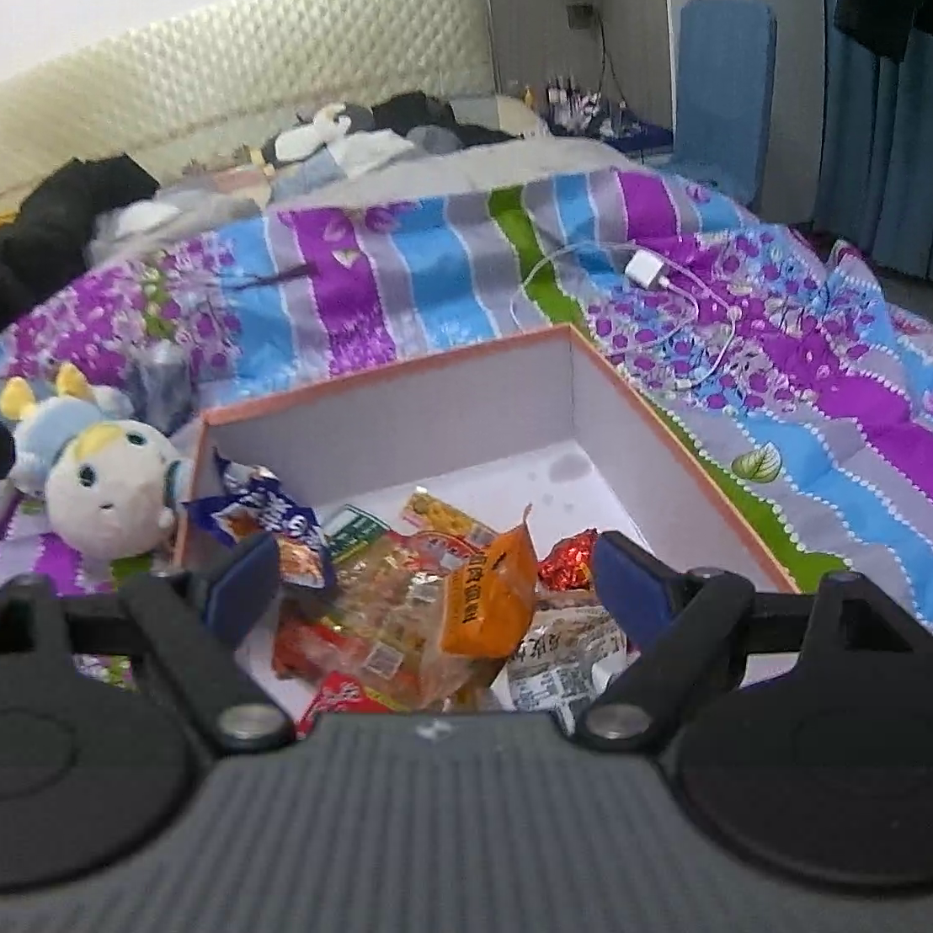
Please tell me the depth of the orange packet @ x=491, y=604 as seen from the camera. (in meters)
0.298m

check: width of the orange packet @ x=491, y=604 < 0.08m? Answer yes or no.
yes

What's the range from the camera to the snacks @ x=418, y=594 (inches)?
15.4in

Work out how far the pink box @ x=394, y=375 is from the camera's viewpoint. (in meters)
0.489m

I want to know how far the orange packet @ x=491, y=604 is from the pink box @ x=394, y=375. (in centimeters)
23.3cm

